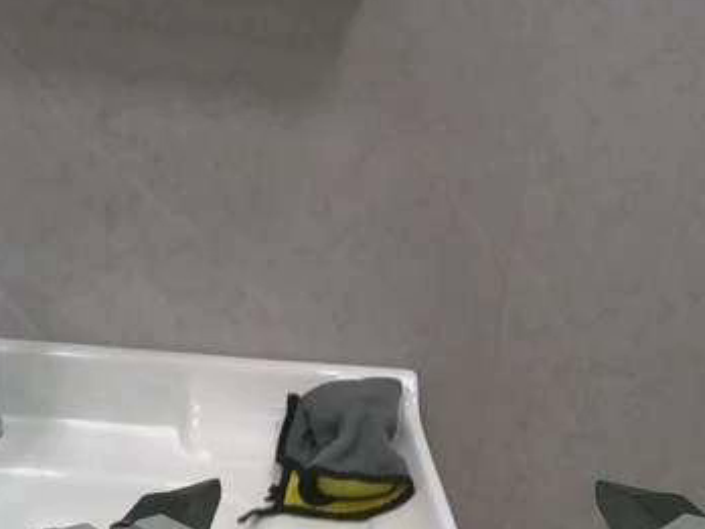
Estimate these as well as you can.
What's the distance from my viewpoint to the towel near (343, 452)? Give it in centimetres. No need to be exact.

It's 63 centimetres away.

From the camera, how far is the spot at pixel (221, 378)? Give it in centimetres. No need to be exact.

Looks like 75 centimetres.

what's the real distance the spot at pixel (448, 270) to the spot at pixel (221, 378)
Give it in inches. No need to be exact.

Roughly 9 inches in a straight line.

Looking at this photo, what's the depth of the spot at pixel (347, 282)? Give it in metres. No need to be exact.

Somewhere near 0.76 metres.

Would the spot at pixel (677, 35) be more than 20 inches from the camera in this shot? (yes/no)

Yes.

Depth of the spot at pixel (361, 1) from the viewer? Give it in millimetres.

Around 699 millimetres.

